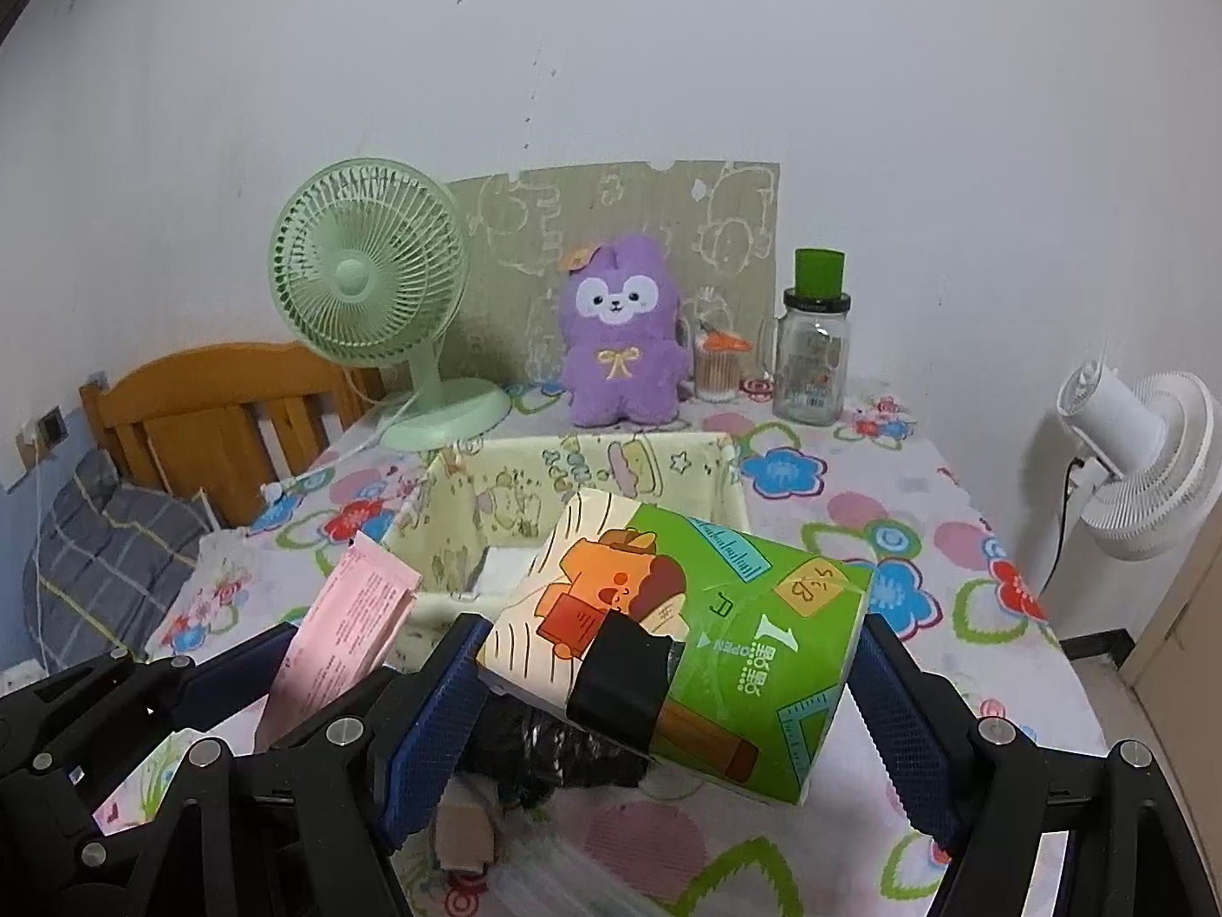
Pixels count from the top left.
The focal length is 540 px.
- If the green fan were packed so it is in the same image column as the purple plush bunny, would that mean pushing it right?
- Yes
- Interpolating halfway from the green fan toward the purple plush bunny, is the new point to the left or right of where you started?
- Right
